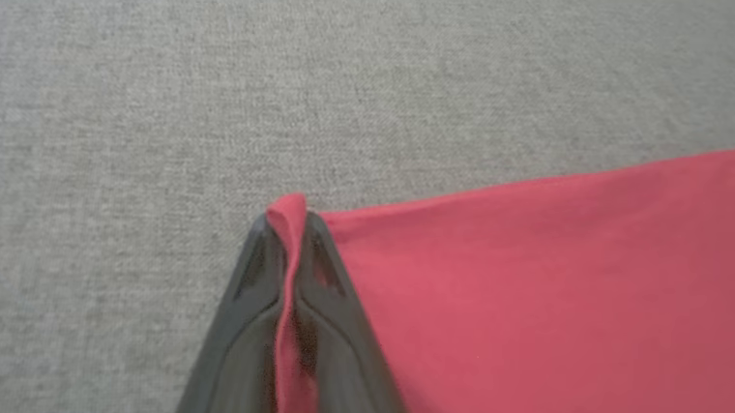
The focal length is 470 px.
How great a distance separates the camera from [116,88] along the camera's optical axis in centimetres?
10.8

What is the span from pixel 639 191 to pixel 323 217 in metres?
0.083

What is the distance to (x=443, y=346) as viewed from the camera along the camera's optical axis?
0.093 m

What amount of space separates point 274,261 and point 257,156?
0.106 feet

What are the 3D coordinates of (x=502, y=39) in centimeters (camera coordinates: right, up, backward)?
(4.4, 5.5, -16.2)

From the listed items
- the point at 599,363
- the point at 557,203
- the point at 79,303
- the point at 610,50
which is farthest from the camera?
the point at 610,50

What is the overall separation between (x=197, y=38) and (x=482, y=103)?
0.270 feet

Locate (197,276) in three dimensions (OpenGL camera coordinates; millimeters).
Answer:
(-32, -13, -87)

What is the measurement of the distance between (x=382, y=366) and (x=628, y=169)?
0.095 m

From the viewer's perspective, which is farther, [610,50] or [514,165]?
[610,50]

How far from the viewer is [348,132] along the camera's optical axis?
119mm

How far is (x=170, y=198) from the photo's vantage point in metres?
0.095

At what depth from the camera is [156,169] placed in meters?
0.098

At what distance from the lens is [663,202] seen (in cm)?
13.0

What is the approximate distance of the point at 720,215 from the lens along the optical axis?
13.2cm

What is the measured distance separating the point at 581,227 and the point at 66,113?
0.124 m

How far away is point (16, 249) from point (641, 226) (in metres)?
0.137

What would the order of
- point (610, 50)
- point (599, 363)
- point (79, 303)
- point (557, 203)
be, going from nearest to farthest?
point (79, 303) < point (599, 363) < point (557, 203) < point (610, 50)

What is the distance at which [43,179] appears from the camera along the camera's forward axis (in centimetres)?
8.9

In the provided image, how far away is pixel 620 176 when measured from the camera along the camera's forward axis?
0.131m

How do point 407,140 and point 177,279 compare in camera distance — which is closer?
point 177,279

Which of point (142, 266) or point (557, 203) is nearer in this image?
point (142, 266)

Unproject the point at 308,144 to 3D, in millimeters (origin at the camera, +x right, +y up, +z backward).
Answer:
(-14, 15, -113)
